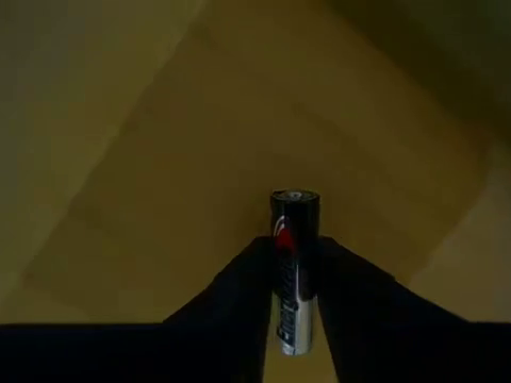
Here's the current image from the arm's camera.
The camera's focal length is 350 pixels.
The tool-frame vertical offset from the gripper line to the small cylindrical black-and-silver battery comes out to 2 centimetres up.
